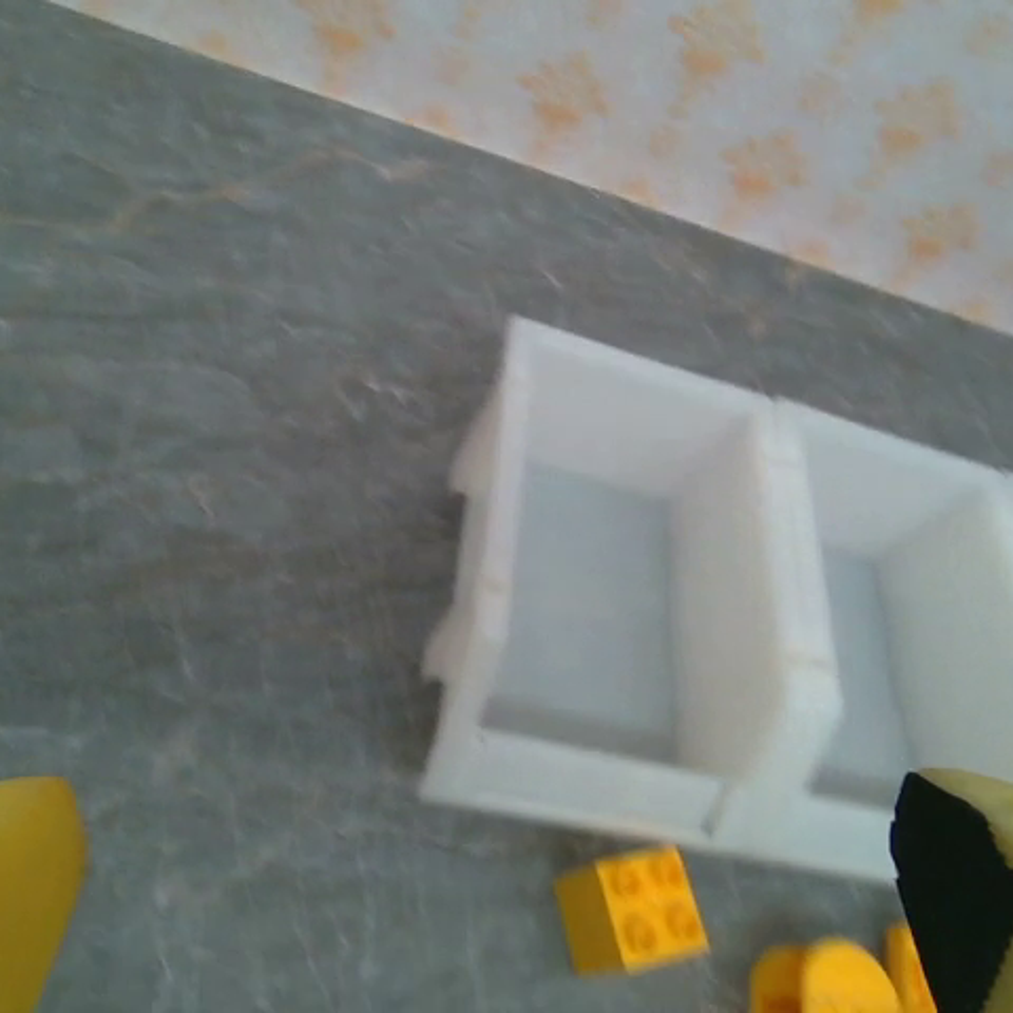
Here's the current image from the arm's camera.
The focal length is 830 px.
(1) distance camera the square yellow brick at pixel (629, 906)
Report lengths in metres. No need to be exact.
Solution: 0.27 metres
